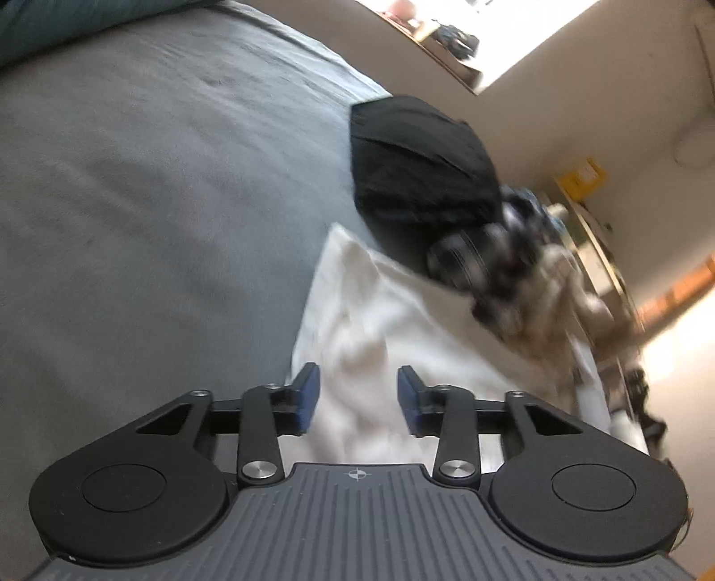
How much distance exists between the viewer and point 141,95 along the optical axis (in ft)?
0.81

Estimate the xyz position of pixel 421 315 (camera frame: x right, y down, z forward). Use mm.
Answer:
(62, 21, 335)

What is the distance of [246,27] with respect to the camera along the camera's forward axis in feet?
1.60

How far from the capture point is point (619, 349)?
141.9 cm

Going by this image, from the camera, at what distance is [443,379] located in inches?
12.15

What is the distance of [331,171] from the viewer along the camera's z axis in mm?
387

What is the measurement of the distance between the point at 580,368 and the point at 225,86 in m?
0.71

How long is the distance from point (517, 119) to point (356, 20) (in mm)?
953

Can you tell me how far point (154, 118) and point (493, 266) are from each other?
40.6 cm

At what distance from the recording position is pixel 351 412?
8.60 inches

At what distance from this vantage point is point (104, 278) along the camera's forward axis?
167mm

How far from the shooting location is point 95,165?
0.19m

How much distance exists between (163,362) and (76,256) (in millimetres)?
93

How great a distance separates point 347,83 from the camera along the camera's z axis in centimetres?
60.8

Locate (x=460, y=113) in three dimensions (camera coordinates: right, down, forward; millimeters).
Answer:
(502, -909, 1454)

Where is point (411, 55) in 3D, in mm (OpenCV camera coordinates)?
(232, -1078, 1219)

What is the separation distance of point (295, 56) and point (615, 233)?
81.66 inches

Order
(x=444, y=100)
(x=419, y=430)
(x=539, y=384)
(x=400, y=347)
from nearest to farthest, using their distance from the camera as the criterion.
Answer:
1. (x=419, y=430)
2. (x=400, y=347)
3. (x=539, y=384)
4. (x=444, y=100)

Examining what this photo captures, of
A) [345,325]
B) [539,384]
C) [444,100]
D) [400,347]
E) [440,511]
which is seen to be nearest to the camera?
[440,511]

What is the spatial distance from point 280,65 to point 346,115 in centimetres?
15.4

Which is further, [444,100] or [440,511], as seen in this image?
[444,100]

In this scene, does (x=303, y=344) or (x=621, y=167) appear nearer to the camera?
(x=303, y=344)

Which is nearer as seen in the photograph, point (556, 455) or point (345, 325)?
point (556, 455)
